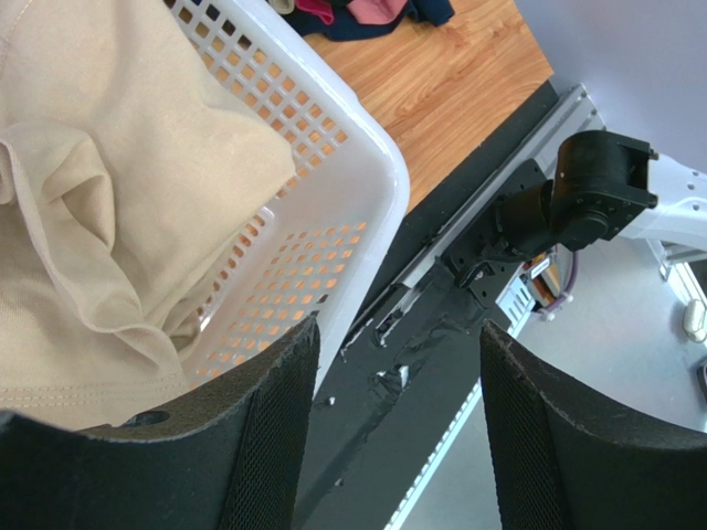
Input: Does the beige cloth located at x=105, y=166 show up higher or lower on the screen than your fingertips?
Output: higher
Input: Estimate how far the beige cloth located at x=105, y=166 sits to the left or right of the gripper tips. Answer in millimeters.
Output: left by 135
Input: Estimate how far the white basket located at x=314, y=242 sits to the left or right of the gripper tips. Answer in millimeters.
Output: left by 56
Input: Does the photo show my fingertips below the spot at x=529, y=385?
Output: no
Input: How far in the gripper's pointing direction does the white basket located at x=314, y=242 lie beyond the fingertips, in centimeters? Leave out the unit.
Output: 13
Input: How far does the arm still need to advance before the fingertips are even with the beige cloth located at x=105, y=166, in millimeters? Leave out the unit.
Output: 92
